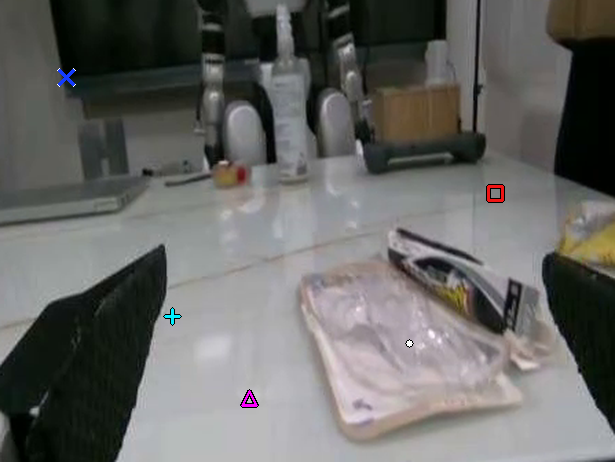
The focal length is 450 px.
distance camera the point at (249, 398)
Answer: Around 28.5 centimetres
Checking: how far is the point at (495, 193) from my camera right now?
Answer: Around 61.7 centimetres
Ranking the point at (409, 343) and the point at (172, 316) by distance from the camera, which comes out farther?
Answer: The point at (172, 316)
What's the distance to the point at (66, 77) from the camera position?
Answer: Around 230.2 centimetres
